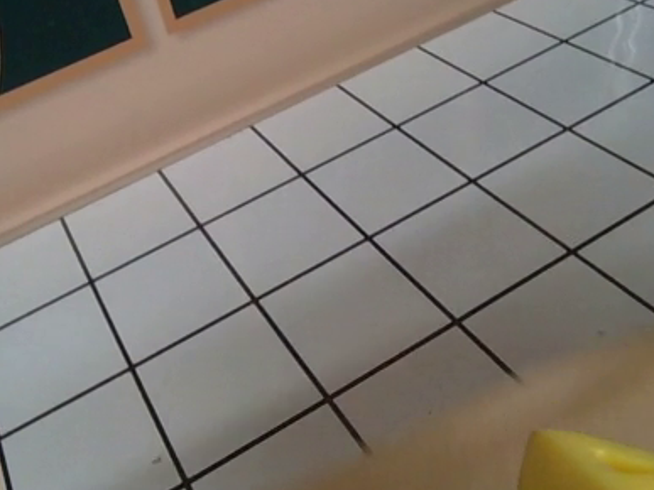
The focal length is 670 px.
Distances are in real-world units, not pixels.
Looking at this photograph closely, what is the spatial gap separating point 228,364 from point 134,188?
0.230 m

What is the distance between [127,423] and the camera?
42.8 centimetres

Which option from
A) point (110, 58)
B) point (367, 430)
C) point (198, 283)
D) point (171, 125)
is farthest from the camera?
point (171, 125)

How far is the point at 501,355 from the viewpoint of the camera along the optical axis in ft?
1.415

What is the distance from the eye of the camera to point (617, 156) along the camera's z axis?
0.545 m

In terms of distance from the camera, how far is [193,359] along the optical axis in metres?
0.458

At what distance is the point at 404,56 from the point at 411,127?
4.83 inches

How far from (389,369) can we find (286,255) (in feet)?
0.419

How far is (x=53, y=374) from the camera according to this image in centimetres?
46.3

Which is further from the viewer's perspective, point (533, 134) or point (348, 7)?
point (348, 7)

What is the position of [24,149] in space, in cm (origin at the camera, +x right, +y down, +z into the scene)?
(-27.2, -8.6, 57.2)

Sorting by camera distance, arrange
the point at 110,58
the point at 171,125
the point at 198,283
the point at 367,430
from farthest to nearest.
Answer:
the point at 171,125
the point at 110,58
the point at 198,283
the point at 367,430

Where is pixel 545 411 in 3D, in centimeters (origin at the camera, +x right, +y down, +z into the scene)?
(5.1, 3.9, 16.7)

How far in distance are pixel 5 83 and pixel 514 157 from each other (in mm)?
428

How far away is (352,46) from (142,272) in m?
0.344

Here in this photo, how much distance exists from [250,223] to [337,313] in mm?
121

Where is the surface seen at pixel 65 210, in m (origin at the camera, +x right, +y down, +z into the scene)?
(-0.242, -0.032, 0.594)

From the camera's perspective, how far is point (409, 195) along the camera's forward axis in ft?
1.788

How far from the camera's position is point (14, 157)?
57.2 centimetres

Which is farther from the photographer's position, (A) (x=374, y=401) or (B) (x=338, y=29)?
(B) (x=338, y=29)

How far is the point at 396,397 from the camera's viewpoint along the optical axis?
0.419 m

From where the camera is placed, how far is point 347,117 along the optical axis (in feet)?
2.075

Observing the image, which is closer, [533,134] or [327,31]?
[533,134]
